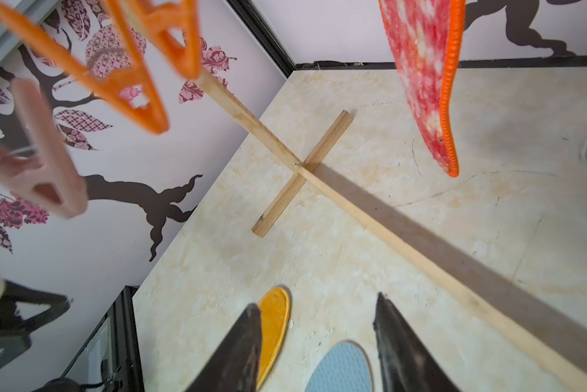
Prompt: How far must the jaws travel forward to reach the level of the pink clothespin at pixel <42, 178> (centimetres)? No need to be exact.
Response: 2 cm.

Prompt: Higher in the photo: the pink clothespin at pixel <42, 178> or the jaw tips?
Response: The pink clothespin at pixel <42, 178>.

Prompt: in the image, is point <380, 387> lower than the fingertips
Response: Yes.

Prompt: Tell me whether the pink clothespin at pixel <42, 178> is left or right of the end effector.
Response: Left.

